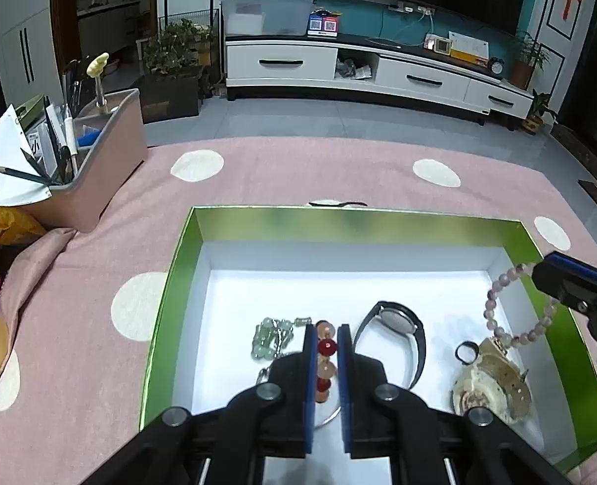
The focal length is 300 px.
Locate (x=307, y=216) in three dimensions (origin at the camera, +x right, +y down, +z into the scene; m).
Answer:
(0.006, -0.018, 0.213)

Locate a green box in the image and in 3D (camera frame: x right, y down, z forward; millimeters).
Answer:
[162,318], at (-75, 40, 150)

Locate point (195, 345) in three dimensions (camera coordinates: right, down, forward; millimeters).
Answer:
(-76, 74, 203)

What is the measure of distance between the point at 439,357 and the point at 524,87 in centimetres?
241.5

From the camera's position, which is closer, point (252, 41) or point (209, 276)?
point (209, 276)

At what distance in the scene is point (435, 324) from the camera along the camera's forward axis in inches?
8.98

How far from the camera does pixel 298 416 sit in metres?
0.072

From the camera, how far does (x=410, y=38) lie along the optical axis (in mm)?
1563

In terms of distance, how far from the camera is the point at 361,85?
5.108ft

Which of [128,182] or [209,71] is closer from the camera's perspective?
[128,182]

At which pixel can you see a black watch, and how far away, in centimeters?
(394, 333), 22.4 centimeters

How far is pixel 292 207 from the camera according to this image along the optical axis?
8.21 inches

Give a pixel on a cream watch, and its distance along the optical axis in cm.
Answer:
[493,387], 15.0 cm

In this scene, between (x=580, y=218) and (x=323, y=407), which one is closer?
(x=323, y=407)

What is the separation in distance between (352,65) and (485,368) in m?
1.763

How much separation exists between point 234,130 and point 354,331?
135.8 centimetres

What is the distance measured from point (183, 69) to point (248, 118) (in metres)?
0.539

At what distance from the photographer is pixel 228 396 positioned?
0.607 ft

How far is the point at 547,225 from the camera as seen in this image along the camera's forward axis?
0.334 metres

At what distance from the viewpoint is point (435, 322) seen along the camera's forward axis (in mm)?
230
